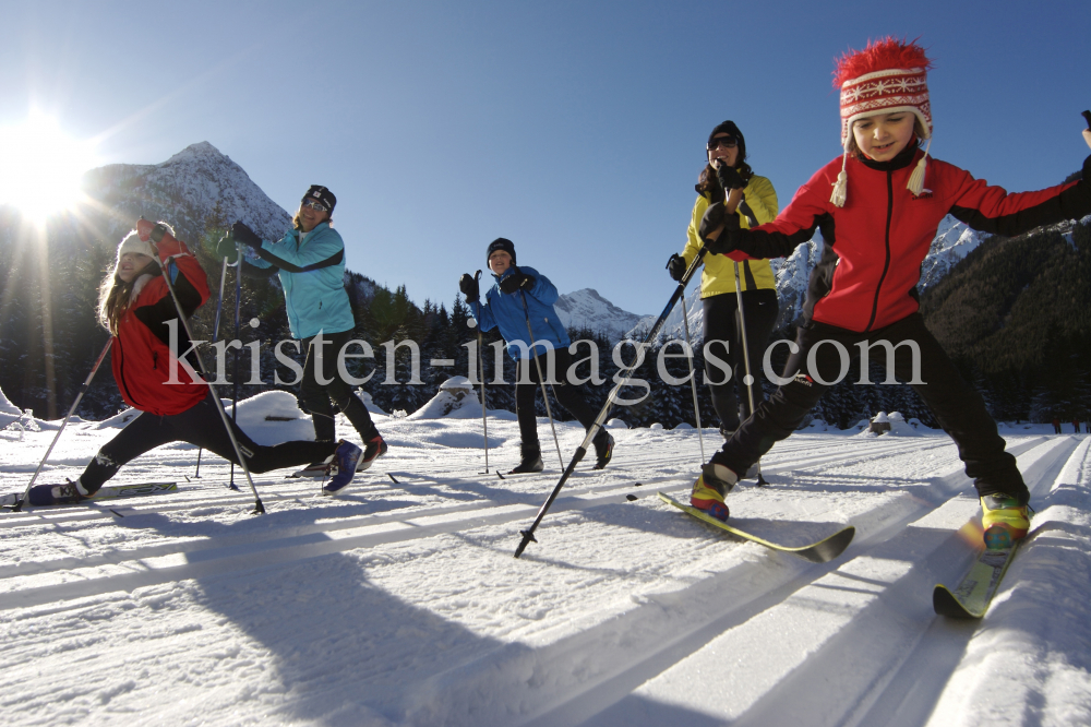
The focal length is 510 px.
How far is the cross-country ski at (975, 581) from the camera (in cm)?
117.5
